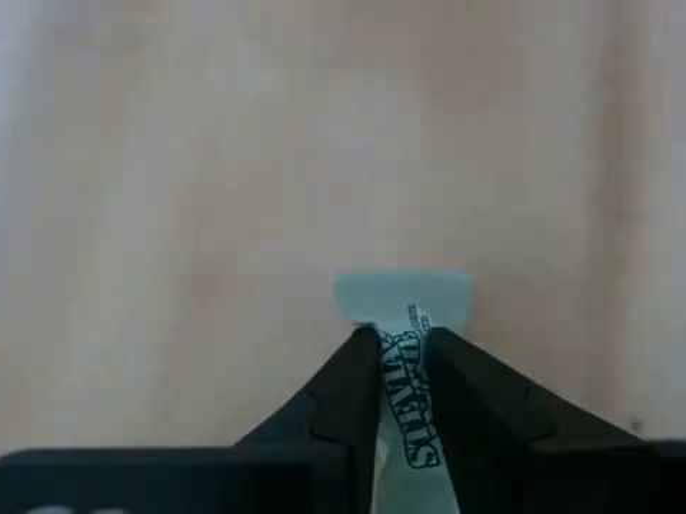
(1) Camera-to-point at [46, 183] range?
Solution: 145 mm
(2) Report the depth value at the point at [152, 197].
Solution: 138 mm
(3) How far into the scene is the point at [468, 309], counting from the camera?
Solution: 114 mm
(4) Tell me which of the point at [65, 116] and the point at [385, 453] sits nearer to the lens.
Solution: the point at [385, 453]
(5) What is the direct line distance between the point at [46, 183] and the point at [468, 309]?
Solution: 131 mm
